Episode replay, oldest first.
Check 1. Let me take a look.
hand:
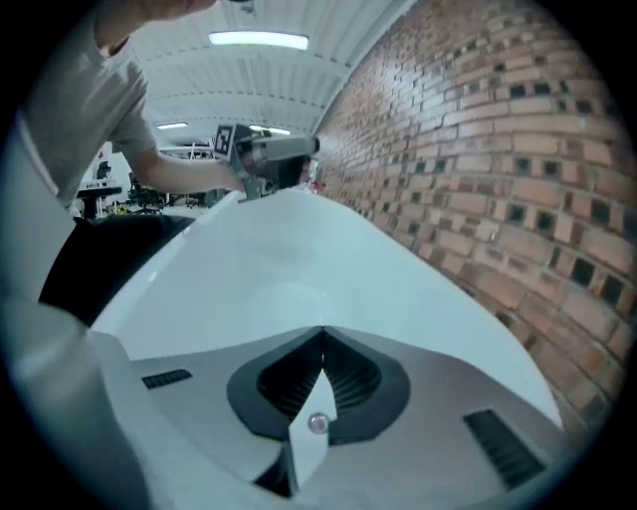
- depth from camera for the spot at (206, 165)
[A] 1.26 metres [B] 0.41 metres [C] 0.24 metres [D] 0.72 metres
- C
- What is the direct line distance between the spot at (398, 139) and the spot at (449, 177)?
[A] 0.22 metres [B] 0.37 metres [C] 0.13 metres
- B
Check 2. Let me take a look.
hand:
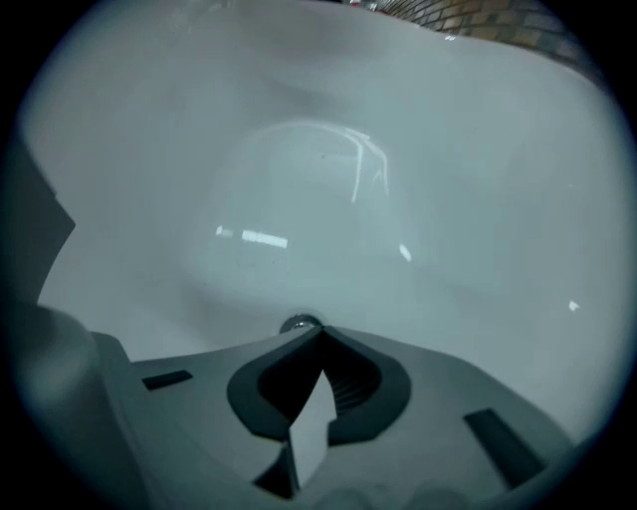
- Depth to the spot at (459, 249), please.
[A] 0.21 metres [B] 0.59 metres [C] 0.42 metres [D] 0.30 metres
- A
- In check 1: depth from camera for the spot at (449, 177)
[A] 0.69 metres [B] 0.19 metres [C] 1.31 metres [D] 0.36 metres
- D
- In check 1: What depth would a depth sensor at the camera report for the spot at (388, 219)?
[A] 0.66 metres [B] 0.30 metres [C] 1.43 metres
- A
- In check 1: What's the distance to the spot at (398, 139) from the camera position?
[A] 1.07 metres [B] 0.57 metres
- B
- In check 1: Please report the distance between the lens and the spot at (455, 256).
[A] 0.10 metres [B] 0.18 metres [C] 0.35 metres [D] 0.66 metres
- C
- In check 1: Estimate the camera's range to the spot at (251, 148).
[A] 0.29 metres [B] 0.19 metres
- B
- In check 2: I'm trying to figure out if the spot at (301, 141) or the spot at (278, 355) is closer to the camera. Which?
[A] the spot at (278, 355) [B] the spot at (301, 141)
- A
